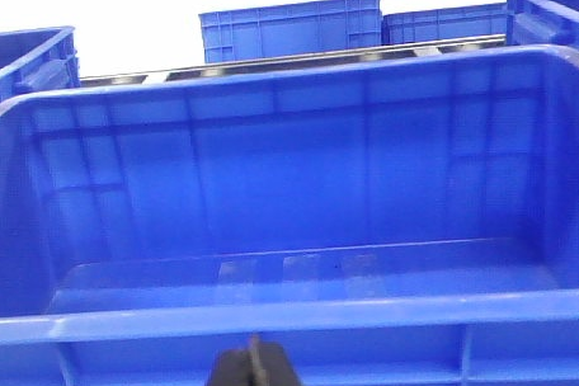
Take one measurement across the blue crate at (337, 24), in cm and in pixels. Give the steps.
Physical size ~ 39.4 cm
Edge pixels: (203, 38), (380, 20)
Apparent size = sqrt((380 - 203)**2 + (38 - 20)**2) = 178 px
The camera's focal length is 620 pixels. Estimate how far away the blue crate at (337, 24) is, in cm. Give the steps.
Distance = focal length * physical size / apparent size = 620 * 39.4 / 178 = 137.2 cm
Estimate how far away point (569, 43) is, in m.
0.55
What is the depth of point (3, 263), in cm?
44.6
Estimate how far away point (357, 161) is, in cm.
49.5
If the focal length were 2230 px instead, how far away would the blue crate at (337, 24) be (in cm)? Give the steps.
Distance = focal length * physical size / apparent size = 2230 * 39.4 / 178 = 493.6 cm
